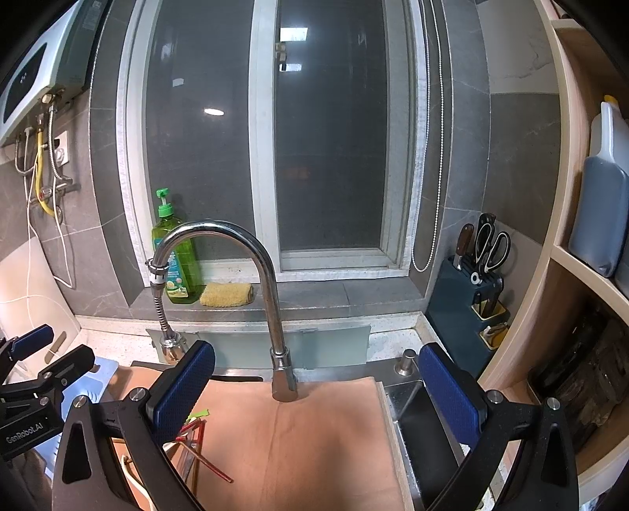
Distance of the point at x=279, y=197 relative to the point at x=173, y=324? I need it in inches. 17
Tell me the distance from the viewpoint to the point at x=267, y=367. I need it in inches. 20
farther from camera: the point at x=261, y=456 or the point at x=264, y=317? point at x=264, y=317
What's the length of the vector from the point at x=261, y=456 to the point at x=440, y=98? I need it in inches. 30
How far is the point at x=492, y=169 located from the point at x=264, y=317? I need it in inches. 25
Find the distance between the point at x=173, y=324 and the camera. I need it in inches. 21
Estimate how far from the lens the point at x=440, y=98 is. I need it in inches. 15
